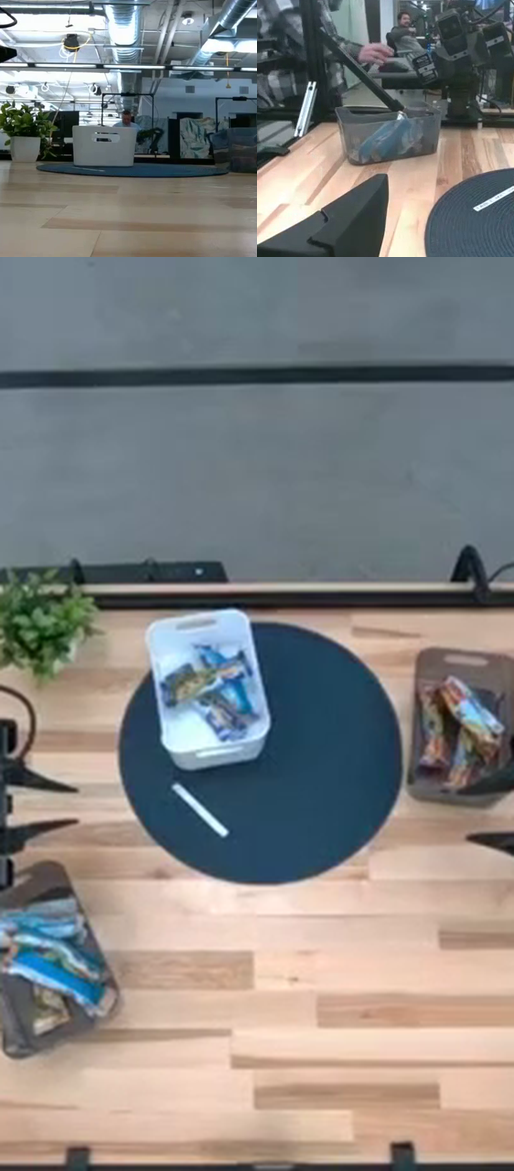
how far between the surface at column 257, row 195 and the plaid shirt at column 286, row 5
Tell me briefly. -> Best guess: 56.7 cm.
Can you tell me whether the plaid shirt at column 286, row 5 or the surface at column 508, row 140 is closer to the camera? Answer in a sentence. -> It looks like the surface at column 508, row 140 is nearer.
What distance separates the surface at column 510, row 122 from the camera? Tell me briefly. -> About 72.2 cm.
